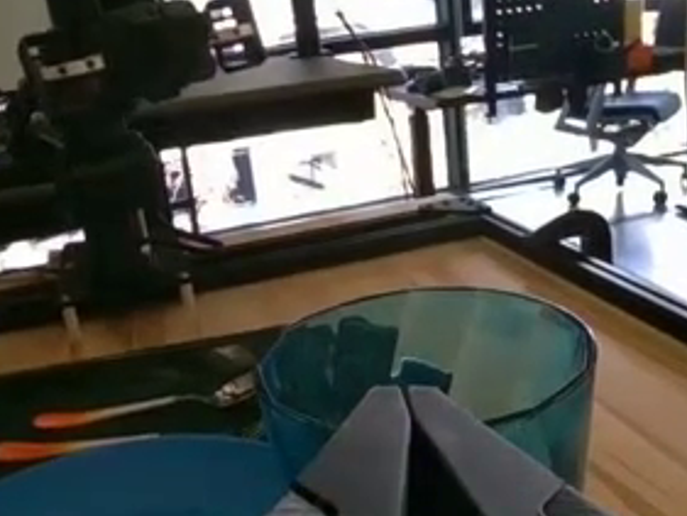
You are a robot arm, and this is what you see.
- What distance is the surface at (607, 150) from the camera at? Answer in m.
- Around 3.852 metres
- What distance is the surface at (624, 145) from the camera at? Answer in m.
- Around 3.712 metres
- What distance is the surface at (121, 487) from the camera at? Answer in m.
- Around 0.353 metres
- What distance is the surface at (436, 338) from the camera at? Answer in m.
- Around 0.215 metres
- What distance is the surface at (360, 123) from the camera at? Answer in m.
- Around 1.196 metres
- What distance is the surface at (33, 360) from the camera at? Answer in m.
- Around 0.653 metres
